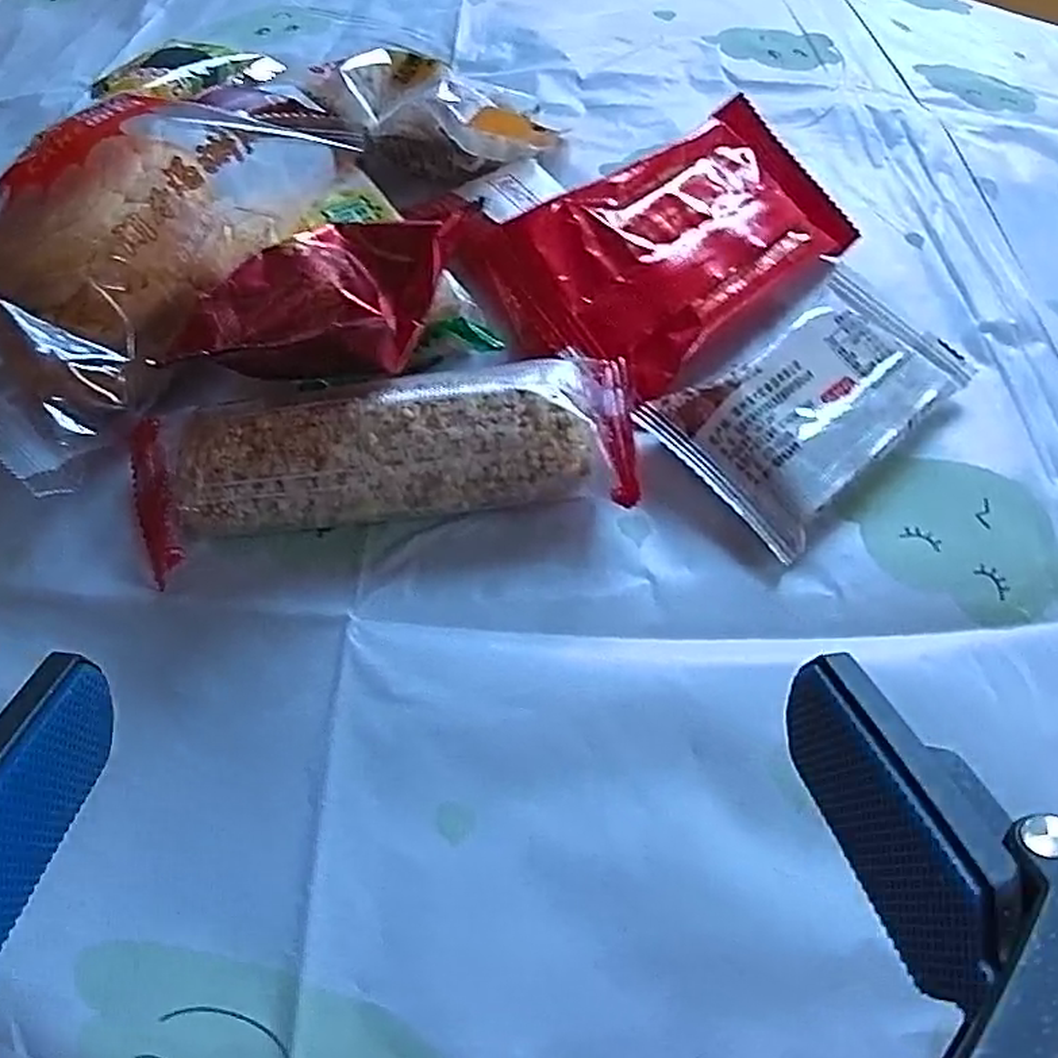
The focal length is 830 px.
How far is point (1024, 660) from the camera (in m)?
0.146
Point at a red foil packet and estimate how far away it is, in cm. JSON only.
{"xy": [670, 239], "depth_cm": 21.7}
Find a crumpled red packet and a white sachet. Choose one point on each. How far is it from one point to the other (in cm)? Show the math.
Crumpled red packet: at (319, 300), depth: about 17.0 cm
White sachet: at (819, 415), depth: about 18.3 cm
Gap across the image: about 11.7 cm
Depth gap = 18.3 - 17.0 = 1.3 cm
Total distance = sqrt(gap across the image^2 + depth gap^2) = sqrt(11.7^2 + 1.3^2) = 11.8 cm
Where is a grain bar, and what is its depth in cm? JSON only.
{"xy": [387, 469], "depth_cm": 17.1}
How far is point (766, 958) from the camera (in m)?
0.116
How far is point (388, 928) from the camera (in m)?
0.126
